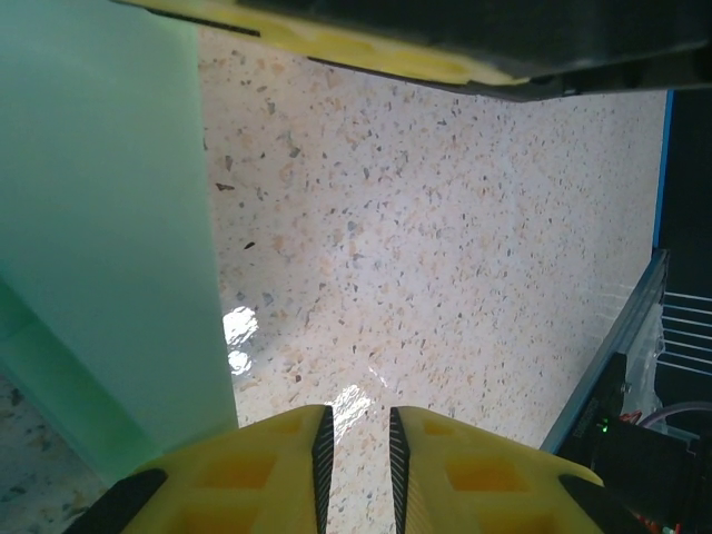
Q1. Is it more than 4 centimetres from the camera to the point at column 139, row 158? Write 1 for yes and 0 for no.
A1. 1

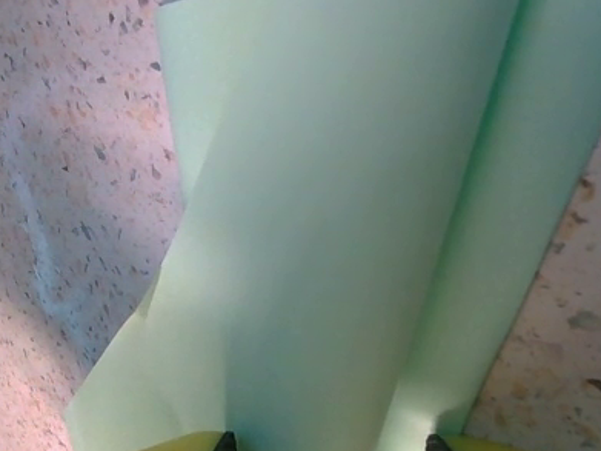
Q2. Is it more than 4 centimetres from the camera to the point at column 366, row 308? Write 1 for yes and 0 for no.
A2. 1

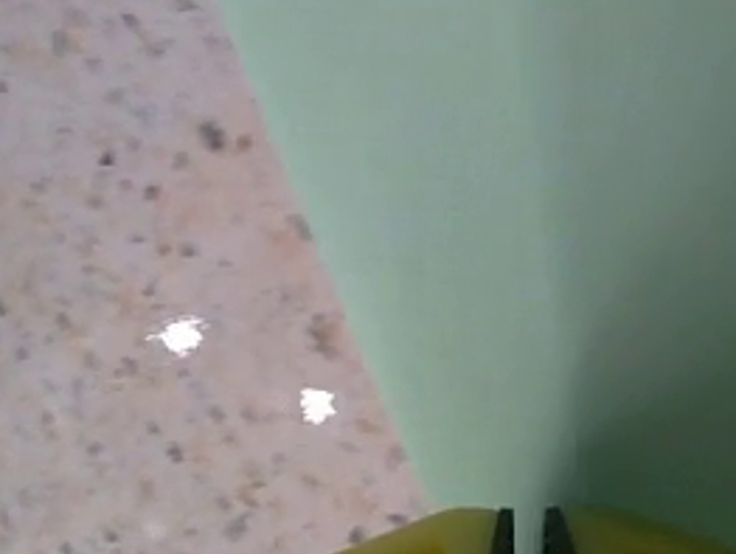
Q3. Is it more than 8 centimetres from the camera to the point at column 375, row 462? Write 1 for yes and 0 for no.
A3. 1

